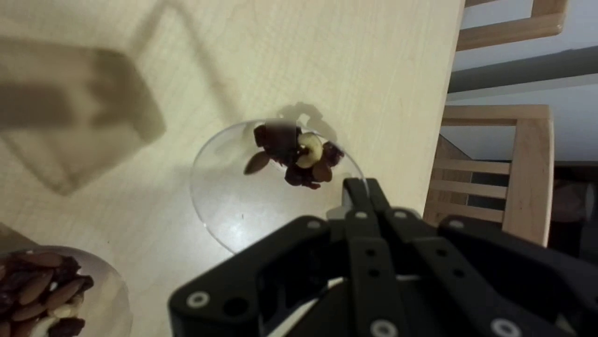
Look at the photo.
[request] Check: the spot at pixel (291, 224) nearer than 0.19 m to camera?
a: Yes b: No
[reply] a
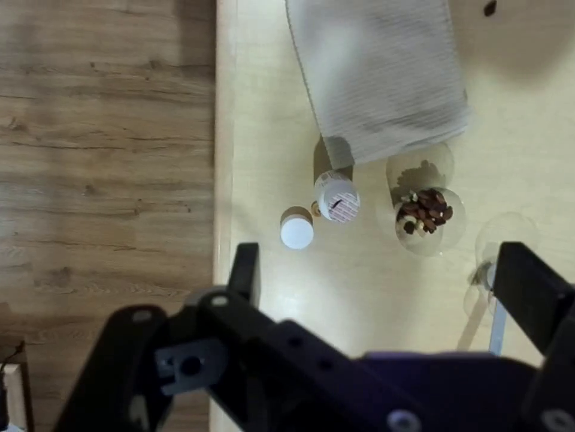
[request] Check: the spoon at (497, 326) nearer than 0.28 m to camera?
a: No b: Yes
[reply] a
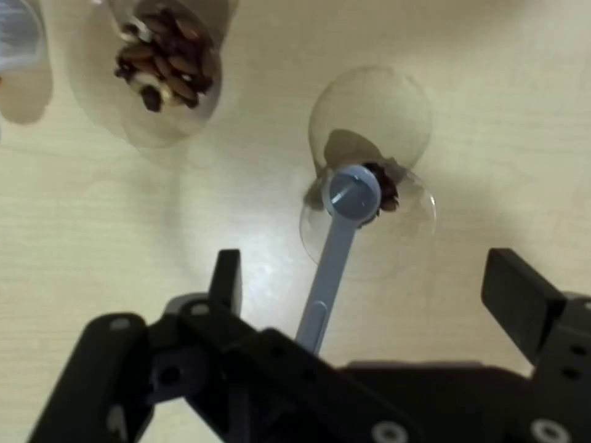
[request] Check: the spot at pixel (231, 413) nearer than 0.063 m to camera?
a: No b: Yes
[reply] a
